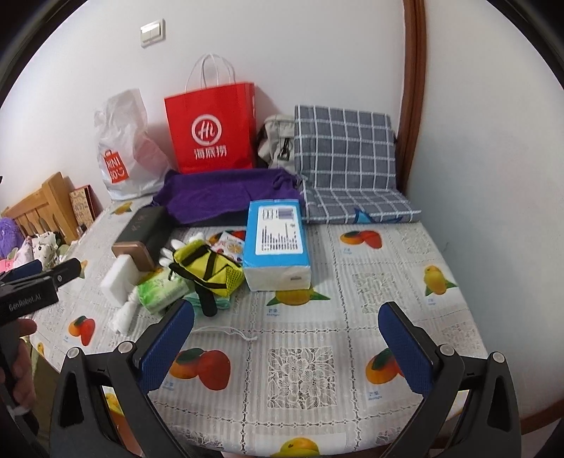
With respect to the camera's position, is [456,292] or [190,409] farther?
[456,292]

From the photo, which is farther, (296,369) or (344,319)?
(344,319)

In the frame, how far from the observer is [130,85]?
440mm

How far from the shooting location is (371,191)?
0.52 m

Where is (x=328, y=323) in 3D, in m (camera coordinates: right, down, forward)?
(0.055, 0.111, 0.268)

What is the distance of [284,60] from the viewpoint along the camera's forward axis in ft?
1.53

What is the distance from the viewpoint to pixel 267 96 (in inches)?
21.30

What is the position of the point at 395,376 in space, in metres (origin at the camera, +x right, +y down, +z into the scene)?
(0.135, 0.169, 0.205)

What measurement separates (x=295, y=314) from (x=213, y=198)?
0.36 meters

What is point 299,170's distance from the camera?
0.49 m

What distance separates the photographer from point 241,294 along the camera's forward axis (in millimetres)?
306

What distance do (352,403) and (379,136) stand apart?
1.865ft

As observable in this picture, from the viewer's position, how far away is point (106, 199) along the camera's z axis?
71.2cm

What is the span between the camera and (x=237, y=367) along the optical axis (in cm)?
22.3

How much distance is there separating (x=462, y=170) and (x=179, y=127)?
2.461 feet

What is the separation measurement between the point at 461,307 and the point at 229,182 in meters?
0.60

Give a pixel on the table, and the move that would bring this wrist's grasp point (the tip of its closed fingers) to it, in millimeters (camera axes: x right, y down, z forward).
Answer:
(387, 267), offset (172, 12, 212)

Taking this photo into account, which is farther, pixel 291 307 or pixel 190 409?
pixel 291 307
